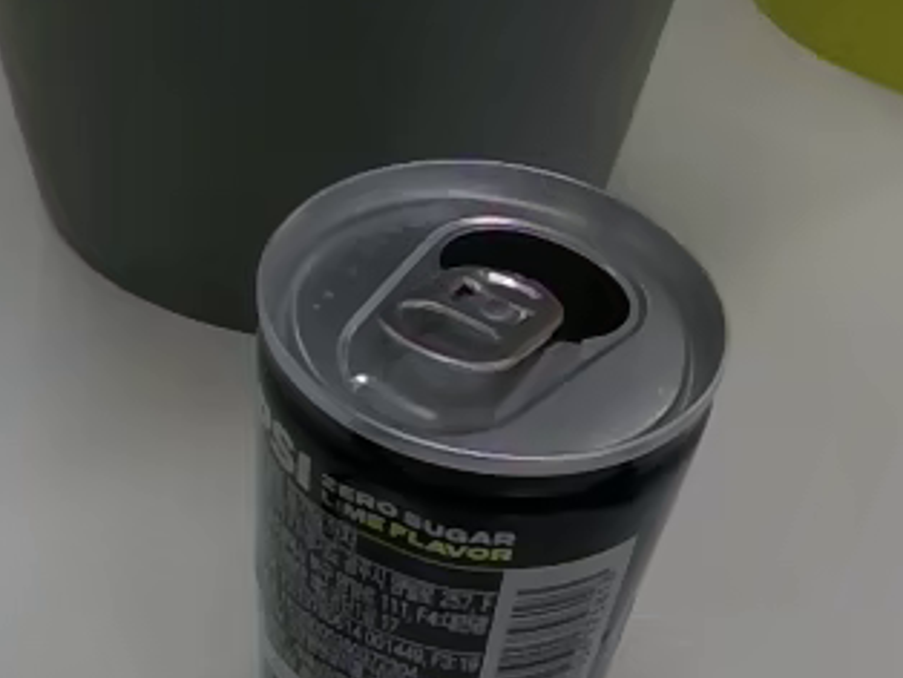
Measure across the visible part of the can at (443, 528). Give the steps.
Physical size ~ 4.8 cm
Edges: (260, 528), (659, 528)
Size in the image = 659 - 260 = 399 px
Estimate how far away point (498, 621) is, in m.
0.13
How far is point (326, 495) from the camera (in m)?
0.12
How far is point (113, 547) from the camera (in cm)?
22.2
